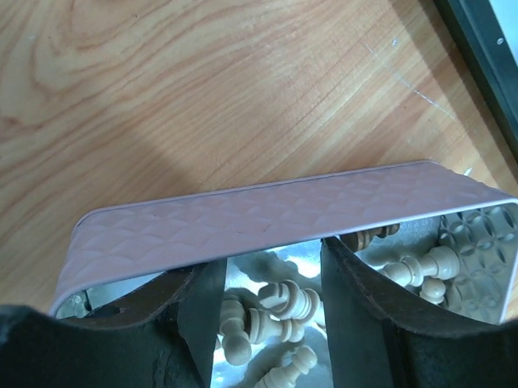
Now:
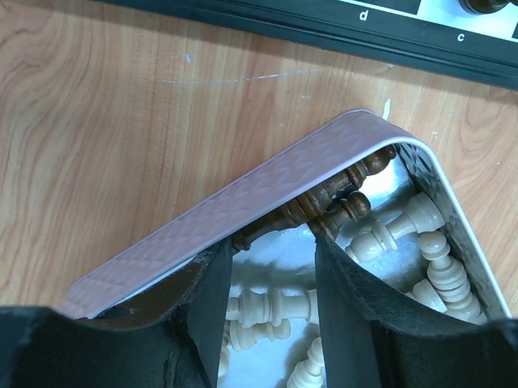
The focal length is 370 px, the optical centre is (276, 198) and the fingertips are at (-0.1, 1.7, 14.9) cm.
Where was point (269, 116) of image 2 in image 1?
[407, 128]
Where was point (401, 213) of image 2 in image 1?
[425, 257]
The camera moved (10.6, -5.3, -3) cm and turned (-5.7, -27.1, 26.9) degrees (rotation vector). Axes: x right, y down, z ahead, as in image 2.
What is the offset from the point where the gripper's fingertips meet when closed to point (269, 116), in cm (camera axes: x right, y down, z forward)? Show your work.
In image 1: (407, 128)
Lens distortion: small
Without the rotation = (407, 128) rotated by (5.7, 27.1, -26.9) degrees = (585, -63)
Shift in x = 585 - 269 = 316 px
Pixels from centre = 585 - 276 = 309 px
Depth = (focal length · move right - pixels from centre · move ahead) / shift = (370 · 10.6 - 309 · (-3)) / 316 = (3922 - (-927)) / 316 = 4849 / 316 = 15.3 cm
Right of the camera = (x - centre x) · depth / focal length = (269 - 276) · 15.3 / 370 = -0.3 cm
Down from the camera = (y - centre y) · depth / focal length = (116 - 198) · 15.3 / 370 = -3.4 cm
From the fingertips = (right, down, depth) - fingertips = (-0.3, -3.4, 15.3) - (-0.1, 1.7, 14.9) = (-0.2, -5.1, 0.4) cm
Between the fingers? no
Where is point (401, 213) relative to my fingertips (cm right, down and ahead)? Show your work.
In image 1: (425, 257)
Lens distortion: small
Without the rotation = (425, 257) rotated by (5.7, 27.1, -26.9) degrees = (702, 80)
Shift in x = 702 - 401 = 301 px
Pixels from centre = 702 - 276 = 426 px
Depth = (focal length · move right - pixels from centre · move ahead) / shift = (370 · 10.6 - 426 · (-3)) / 301 = (3922 - (-1278)) / 301 = 5200 / 301 = 17.3 cm
Right of the camera = (x - centre x) · depth / focal length = (401 - 276) · 17.3 / 370 = 5.8 cm
Down from the camera = (y - centre y) · depth / focal length = (213 - 198) · 17.3 / 370 = 0.7 cm
From the fingertips = (right, down, depth) - fingertips = (5.8, 0.7, 17.3) - (-0.1, 1.7, 14.9) = (5.9, -1.0, 2.4) cm
Between the fingers? no
